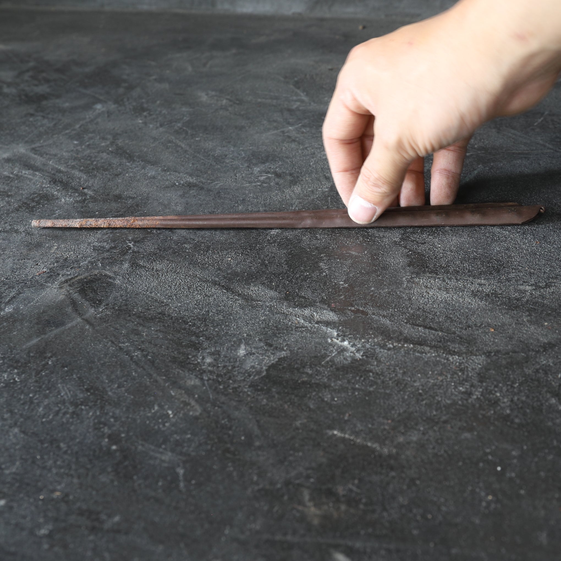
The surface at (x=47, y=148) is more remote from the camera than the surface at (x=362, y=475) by 255mm.
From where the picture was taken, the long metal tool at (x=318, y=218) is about 473mm away.
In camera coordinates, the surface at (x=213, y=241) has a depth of 468mm.
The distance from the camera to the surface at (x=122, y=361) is 386mm.
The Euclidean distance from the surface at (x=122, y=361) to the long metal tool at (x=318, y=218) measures 150mm.
